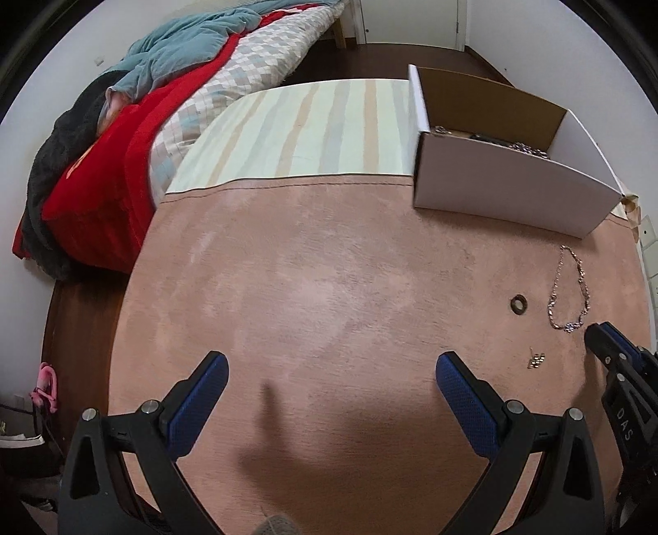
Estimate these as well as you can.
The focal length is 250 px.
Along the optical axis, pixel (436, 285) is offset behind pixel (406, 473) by 0.042 metres.
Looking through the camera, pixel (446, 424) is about 0.120 metres away.
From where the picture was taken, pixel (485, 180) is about 0.131 metres away.
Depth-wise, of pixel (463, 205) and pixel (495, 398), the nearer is pixel (495, 398).
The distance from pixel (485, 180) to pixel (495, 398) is 0.130 metres.
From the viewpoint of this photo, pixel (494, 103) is 0.160 metres away.
